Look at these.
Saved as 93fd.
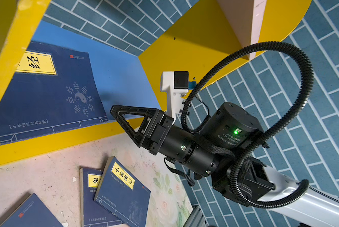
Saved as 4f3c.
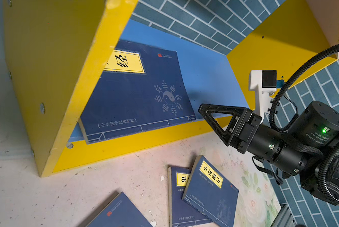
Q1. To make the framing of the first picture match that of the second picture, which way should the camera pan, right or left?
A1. left

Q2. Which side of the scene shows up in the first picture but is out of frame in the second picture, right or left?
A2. right

